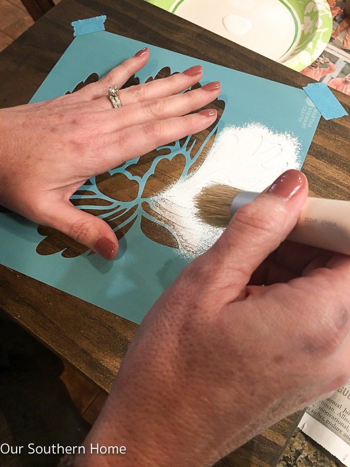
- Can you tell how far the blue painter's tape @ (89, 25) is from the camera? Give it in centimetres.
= 30.9
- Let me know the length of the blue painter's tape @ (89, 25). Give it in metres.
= 0.027
